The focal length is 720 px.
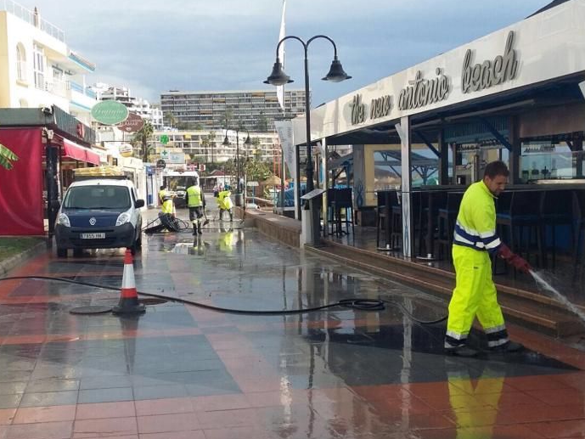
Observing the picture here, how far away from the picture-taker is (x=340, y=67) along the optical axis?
57.5 ft

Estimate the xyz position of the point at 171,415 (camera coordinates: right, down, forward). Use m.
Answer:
(-0.88, 1.44, 5.23)

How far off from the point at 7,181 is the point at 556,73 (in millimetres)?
16132

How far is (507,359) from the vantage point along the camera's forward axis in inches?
269

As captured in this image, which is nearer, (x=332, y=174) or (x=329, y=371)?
(x=329, y=371)

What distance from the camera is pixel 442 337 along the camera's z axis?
7.83m

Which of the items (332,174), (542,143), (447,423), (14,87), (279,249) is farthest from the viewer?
(14,87)

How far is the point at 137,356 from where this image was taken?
6965mm

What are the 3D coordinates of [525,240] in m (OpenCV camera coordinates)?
(3.67, 0.33, 11.55)

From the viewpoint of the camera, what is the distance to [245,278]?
12762 mm

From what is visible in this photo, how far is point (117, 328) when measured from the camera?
8287mm

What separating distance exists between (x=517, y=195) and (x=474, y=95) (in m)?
1.53

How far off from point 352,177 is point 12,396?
2091 cm

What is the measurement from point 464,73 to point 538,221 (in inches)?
91.3

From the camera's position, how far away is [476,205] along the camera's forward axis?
268 inches

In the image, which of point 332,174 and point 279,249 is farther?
point 332,174

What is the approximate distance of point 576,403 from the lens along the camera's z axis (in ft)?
18.1

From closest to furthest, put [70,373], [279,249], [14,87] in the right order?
[70,373] → [279,249] → [14,87]

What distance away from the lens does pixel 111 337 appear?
780 centimetres

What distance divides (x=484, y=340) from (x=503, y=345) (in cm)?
62

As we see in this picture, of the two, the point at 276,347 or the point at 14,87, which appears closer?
the point at 276,347

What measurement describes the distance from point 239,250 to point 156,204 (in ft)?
144

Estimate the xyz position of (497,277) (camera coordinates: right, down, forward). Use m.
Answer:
(2.84, 0.80, 10.13)
